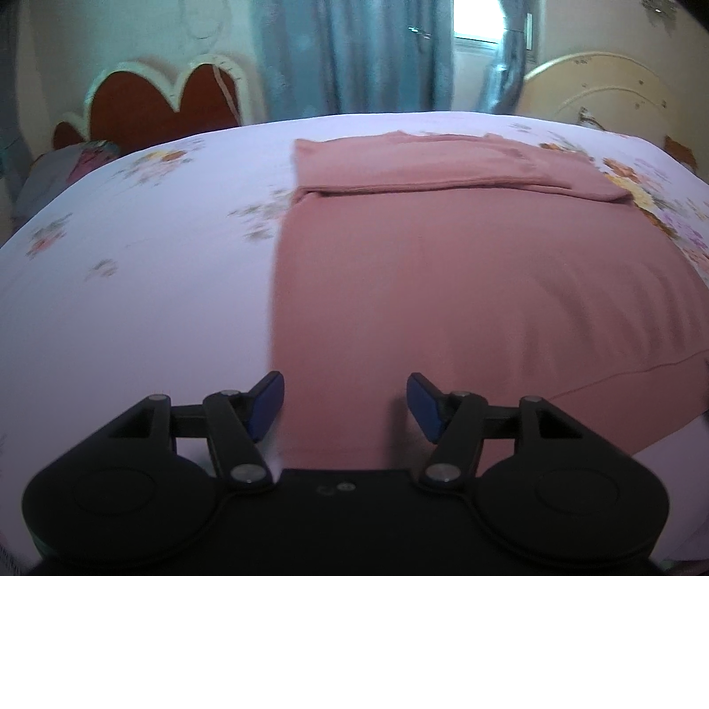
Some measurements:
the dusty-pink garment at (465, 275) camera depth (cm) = 25
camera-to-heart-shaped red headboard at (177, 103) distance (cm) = 130
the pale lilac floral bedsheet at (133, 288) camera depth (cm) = 28
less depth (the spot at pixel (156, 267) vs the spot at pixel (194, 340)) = spot at pixel (194, 340)
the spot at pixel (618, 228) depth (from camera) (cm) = 30
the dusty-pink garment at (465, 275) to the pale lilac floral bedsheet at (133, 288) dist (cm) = 31
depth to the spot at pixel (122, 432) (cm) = 7
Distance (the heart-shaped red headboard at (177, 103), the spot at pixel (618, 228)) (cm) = 182
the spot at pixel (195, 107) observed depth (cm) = 133
